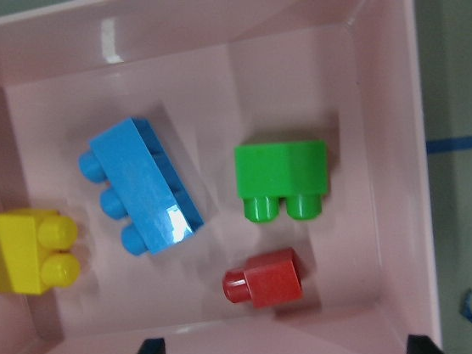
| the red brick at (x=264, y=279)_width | 4.1 cm |
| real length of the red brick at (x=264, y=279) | 6.0 cm |
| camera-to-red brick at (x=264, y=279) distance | 29.3 cm |
